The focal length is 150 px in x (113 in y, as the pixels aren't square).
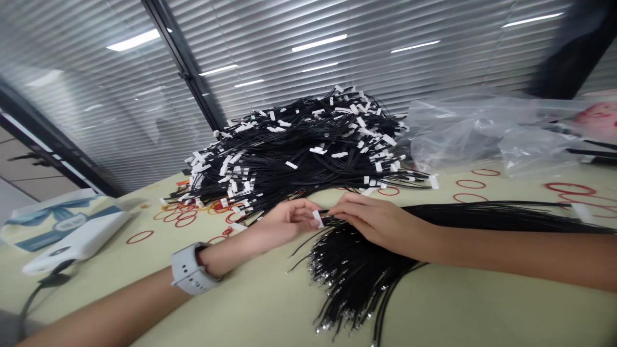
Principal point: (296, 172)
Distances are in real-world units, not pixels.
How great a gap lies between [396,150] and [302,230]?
394mm

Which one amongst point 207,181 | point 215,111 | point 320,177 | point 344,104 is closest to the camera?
point 320,177

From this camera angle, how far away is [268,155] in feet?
1.149

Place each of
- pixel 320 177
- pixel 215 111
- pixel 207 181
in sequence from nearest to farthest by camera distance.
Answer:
pixel 320 177
pixel 207 181
pixel 215 111

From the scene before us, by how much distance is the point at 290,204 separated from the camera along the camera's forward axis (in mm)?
213

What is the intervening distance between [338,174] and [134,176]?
1.295 meters

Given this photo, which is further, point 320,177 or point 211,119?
point 211,119

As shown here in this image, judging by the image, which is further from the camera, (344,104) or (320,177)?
(344,104)

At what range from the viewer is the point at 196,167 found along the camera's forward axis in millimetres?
409

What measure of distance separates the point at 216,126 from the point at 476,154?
30.70 inches

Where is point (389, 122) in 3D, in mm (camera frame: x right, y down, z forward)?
(206, -148, 336)

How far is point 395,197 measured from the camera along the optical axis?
0.271m

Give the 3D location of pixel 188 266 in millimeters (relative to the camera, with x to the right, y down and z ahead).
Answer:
(-103, 119, 145)

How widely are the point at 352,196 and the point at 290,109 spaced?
14.61 inches

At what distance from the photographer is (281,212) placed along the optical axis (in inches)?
7.81

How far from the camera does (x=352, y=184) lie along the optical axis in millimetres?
317

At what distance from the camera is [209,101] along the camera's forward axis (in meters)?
0.570

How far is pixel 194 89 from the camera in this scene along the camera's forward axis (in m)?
0.538

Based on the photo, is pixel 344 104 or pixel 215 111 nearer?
pixel 344 104

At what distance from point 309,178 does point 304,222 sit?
5.33 inches

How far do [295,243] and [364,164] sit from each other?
230 mm

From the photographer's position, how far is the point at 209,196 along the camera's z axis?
38.0cm

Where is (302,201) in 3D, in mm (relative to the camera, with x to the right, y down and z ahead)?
(9, 58, 228)
